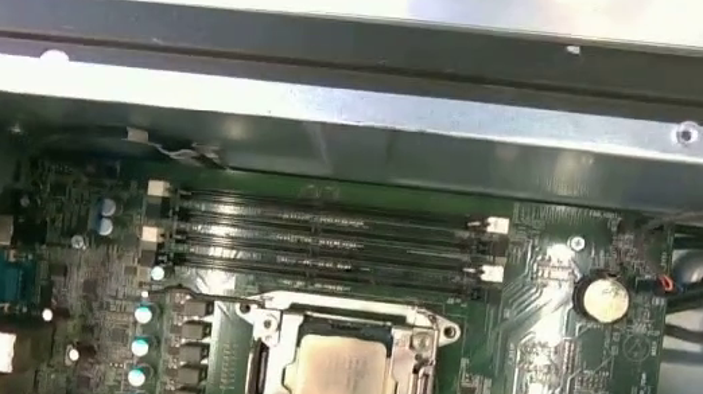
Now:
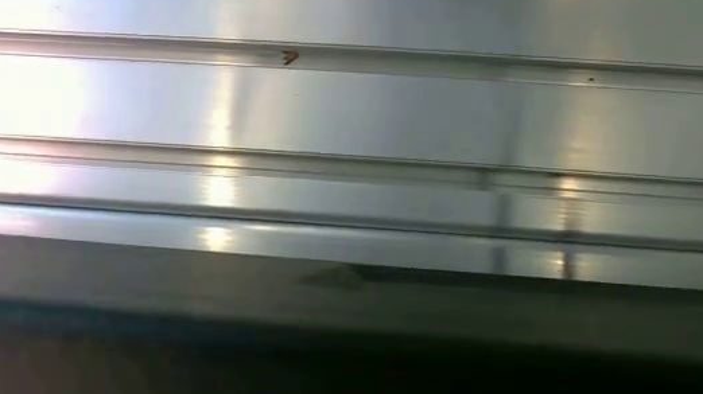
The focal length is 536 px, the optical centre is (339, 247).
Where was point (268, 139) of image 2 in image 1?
hidden
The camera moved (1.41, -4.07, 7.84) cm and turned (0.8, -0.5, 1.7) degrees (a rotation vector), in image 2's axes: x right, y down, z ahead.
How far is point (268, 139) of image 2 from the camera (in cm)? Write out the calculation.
In image 1: hidden, so can't triangulate
Depth by eye ≈ 20.4 cm
